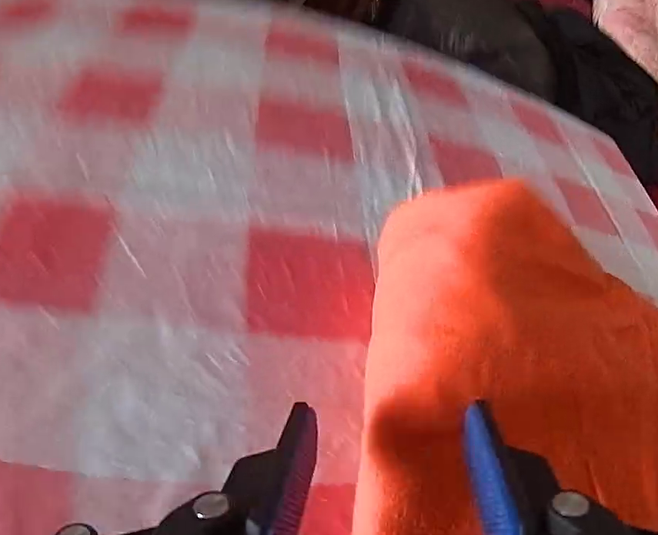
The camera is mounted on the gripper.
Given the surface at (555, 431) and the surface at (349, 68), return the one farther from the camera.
the surface at (349, 68)
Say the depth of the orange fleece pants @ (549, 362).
approximately 0.163 m
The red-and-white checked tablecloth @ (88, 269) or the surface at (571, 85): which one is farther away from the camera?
the surface at (571, 85)
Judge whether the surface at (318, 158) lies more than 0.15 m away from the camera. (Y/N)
Y
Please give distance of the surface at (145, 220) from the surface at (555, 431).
approximately 0.188 m
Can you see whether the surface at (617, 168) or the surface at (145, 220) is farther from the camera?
the surface at (617, 168)
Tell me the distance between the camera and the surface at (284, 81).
approximately 0.303 m
